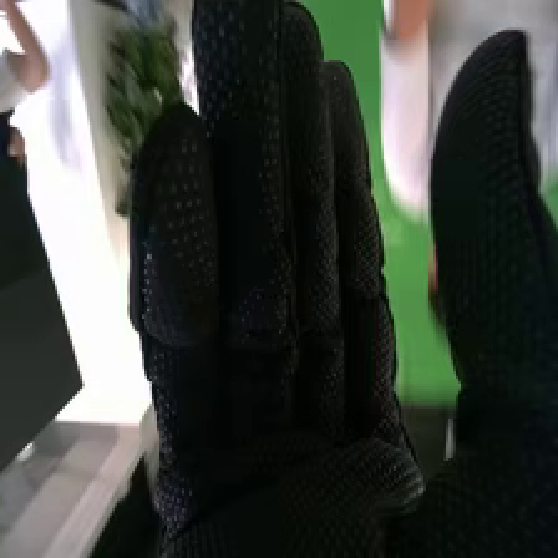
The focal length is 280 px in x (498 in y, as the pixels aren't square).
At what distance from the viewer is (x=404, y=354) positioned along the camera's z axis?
1.19 m

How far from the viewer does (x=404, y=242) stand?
1082 mm

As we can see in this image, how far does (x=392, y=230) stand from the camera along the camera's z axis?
1.07 metres

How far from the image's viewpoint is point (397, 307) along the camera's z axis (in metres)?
1.15

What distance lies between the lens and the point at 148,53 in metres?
2.64

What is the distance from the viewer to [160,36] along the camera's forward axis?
8.508ft

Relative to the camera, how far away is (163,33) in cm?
259.3

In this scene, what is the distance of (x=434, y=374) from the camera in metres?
1.20

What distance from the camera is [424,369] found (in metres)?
1.20
